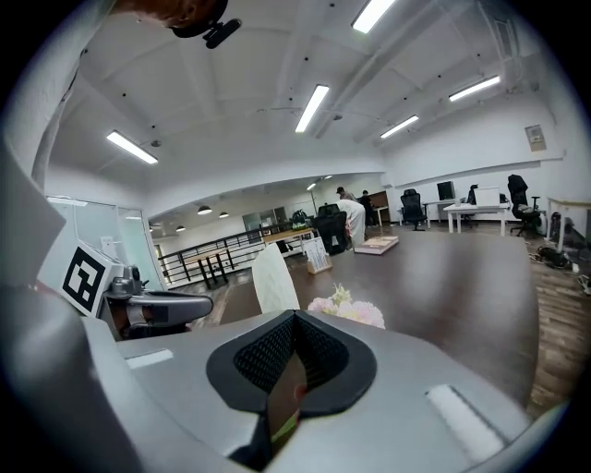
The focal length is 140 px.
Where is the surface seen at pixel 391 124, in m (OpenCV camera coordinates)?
(2.657, -3.243, 2.784)

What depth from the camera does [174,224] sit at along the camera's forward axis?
4.265 metres

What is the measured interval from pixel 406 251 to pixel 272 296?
0.625 m

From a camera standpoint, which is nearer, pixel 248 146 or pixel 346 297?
pixel 346 297

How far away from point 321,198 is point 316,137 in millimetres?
2674

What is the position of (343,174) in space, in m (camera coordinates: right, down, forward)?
(1.500, -2.067, 4.018)

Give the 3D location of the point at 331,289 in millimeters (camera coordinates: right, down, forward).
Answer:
(115, 159, 426)

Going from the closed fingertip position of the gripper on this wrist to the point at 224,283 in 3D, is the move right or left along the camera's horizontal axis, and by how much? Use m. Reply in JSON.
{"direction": "left", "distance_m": 1.563}

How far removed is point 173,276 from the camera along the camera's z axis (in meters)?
3.462

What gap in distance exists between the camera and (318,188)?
579.8cm

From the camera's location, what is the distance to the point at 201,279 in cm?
326.4

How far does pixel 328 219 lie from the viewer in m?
2.019

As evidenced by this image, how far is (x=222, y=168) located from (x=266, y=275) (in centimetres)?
391.3

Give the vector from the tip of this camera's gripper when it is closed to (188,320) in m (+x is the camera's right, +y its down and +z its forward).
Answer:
(-0.120, 0.042, 0.021)

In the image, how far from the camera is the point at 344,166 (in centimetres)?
396.5

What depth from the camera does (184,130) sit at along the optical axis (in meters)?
2.148

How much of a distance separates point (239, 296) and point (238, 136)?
420.5cm

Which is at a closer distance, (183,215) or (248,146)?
(248,146)

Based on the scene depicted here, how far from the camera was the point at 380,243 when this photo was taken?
65.3 cm

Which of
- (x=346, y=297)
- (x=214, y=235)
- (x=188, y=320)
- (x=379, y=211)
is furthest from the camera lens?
(x=379, y=211)

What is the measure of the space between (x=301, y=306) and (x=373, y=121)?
4.983 m

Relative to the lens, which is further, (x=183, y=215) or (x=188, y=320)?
(x=183, y=215)

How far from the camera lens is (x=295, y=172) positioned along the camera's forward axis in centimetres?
359.3

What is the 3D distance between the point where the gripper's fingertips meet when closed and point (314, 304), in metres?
0.120

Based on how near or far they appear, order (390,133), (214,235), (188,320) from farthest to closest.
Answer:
(214,235)
(390,133)
(188,320)

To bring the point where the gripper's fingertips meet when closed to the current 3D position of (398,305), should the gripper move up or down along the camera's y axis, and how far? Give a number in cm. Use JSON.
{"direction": "down", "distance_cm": 9.9}

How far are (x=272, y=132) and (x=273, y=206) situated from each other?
2427 millimetres
